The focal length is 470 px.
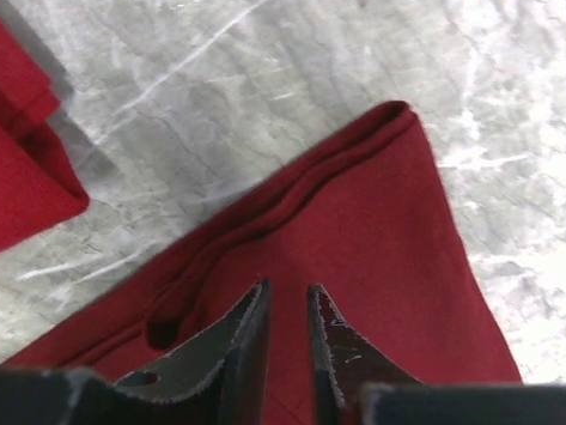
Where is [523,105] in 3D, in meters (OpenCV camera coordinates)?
(0.091, -0.040, 0.174)

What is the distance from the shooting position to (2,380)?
0.03 metres

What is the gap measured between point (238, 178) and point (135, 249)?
0.04 metres

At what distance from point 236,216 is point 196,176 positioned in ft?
0.06

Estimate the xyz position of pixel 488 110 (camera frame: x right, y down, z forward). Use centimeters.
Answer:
(7.6, -3.7, 17.0)

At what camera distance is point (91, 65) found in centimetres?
12.6

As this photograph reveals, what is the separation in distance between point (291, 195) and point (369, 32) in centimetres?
5.6

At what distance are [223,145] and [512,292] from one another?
158 millimetres

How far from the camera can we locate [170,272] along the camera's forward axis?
0.15 m

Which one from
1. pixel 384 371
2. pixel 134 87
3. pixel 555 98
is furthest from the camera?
pixel 555 98

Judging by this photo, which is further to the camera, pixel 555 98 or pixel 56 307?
pixel 555 98

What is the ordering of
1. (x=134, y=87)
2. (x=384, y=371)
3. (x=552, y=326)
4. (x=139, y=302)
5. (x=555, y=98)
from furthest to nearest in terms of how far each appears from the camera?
1. (x=552, y=326)
2. (x=555, y=98)
3. (x=139, y=302)
4. (x=134, y=87)
5. (x=384, y=371)

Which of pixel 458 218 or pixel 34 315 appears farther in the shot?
pixel 458 218

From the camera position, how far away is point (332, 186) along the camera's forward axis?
0.518ft

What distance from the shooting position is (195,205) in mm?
150

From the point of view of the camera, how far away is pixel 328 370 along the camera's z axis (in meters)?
0.08

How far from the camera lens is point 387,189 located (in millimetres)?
164

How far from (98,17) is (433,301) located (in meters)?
0.16

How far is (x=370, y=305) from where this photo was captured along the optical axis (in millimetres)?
183

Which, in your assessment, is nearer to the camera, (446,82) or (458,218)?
(446,82)

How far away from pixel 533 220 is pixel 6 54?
0.653 ft

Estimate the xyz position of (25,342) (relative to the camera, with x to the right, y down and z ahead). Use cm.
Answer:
(-8.2, 4.2, 15.1)

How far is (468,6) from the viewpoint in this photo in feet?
0.50
